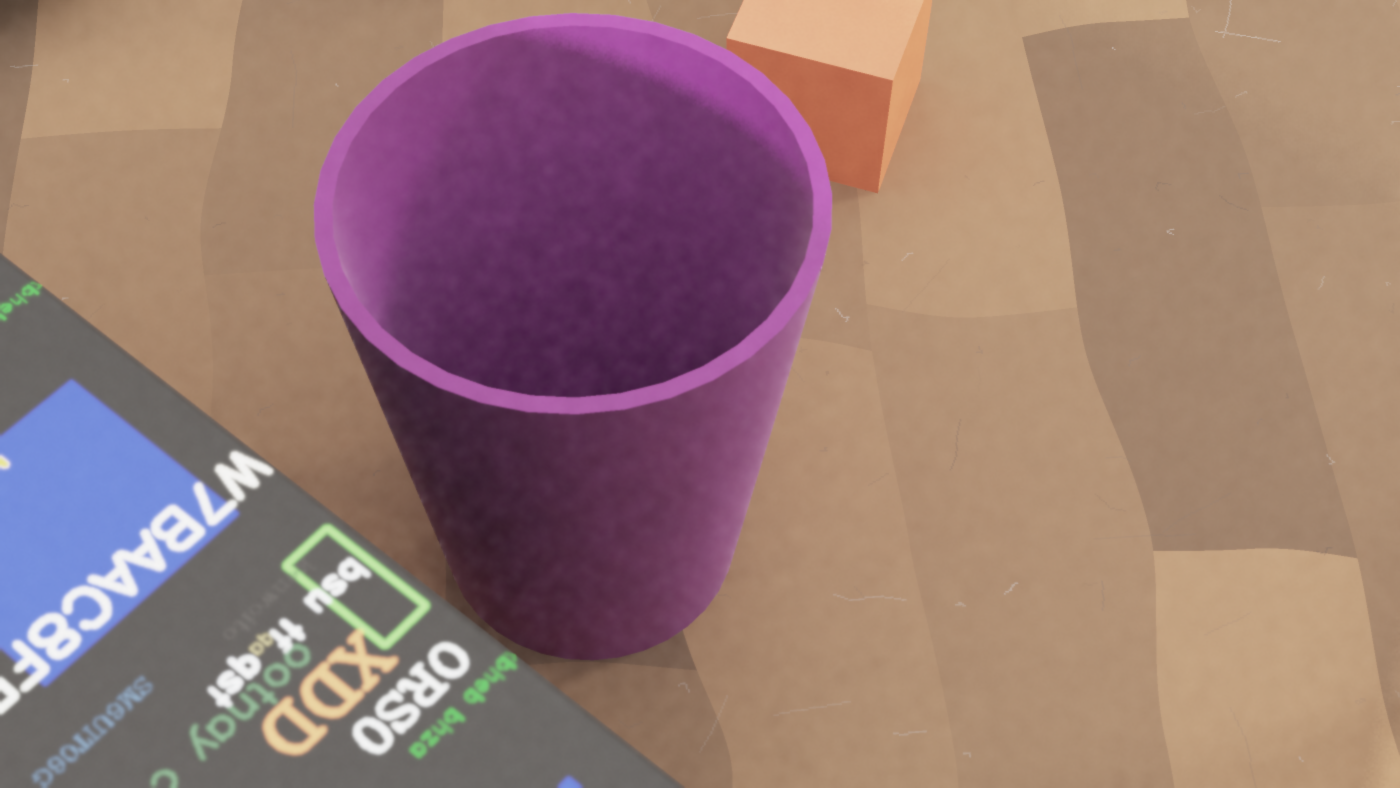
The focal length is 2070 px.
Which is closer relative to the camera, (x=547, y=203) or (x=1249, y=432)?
(x=547, y=203)

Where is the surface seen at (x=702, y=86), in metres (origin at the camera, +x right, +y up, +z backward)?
(0.000, 0.054, -0.362)

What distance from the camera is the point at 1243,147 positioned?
0.487 m

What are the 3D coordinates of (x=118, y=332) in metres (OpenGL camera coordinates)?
(-0.127, 0.013, -0.451)

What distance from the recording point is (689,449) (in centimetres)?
33.6

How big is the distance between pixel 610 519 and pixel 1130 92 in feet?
0.689

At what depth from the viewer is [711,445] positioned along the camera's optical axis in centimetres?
34.0

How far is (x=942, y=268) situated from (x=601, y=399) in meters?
0.167

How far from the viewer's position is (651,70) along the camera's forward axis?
1.196 ft

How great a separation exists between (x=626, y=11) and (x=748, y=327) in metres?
0.149

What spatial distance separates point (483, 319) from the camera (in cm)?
40.4

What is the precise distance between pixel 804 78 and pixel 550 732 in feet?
0.894

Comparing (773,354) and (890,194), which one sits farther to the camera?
(890,194)

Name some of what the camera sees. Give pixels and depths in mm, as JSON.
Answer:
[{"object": "cube", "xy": [840, 72], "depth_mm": 449}]

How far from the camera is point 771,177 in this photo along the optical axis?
359mm

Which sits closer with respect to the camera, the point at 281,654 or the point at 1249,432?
the point at 281,654

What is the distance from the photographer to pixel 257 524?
21.7 cm

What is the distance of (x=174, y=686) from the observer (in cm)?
20.7
